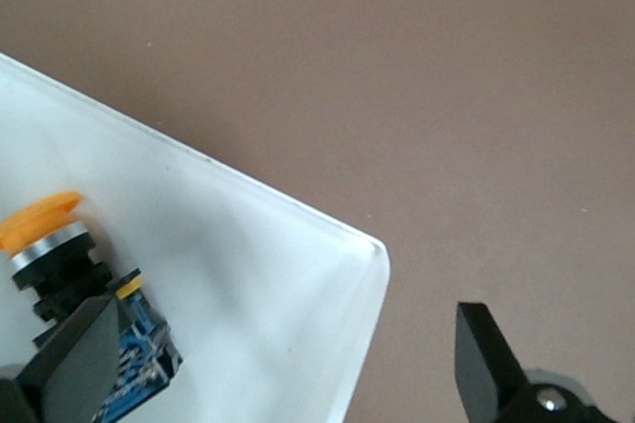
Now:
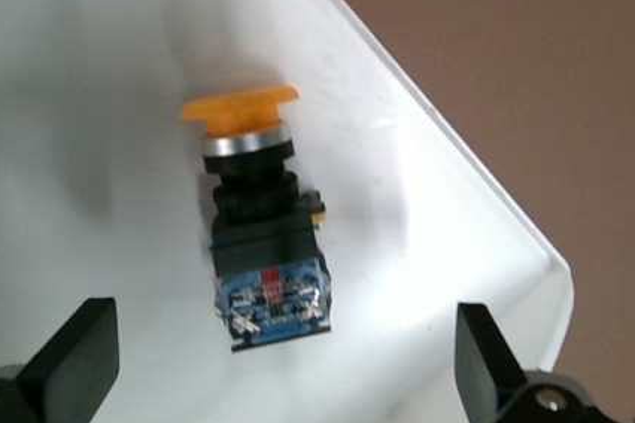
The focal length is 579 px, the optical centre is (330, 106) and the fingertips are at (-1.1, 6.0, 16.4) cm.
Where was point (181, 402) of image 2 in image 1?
out of view
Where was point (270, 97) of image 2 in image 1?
[47, 206]
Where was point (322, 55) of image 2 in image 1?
[106, 152]
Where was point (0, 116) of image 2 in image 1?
out of view
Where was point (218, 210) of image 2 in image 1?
[39, 319]
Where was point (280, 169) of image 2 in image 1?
[86, 260]
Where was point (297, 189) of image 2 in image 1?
[109, 271]
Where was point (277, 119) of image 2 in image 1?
[68, 220]
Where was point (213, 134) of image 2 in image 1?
[11, 254]
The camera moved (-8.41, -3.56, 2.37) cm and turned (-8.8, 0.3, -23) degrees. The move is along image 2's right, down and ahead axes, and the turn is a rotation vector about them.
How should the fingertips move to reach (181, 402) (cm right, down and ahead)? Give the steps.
Same point in image 1: out of view, so can't triangulate
Depth by eye: about 21.0 cm
Right of the camera: about -5.5 cm
Down from the camera: about 10.9 cm
Offset = (right, down, depth) - fingertips = (-5.5, 10.9, 21.0) - (-1.1, 6.0, 16.4) = (-4.4, 4.9, 4.6) cm
Would the fingertips close on that exact spot? no
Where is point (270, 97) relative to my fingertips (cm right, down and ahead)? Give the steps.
Same point in image 1: (47, 206)
Lens distortion: small
Corrected for the turn = (47, 206) rotated by (8.8, -0.3, 23) degrees = (44, 0)
Parallax in x = 44 - 270 = -226 px
Pixels from centre = 44 - 330 = -286 px
Depth = (focal length * move right - pixels from centre * move ahead) / parallax = (579 * (-8.41) - (-286) * 2.37) / (-226) = (-4869.39 - (-677.82)) / (-226) = -4191.57 / (-226) = 18.5 cm
Right of the camera = (x - centre x) * depth / focal length = (270 - 330) * 18.5 / 579 = -1.9 cm
Down from the camera = (y - centre y) * depth / focal length = (97 - 106) * 18.5 / 579 = -0.3 cm
Offset = (right, down, depth) - fingertips = (-1.9, -0.3, 18.5) - (-1.1, 6.0, 16.4) = (-0.8, -6.3, 2.1) cm
Would the fingertips close on that exact spot? no
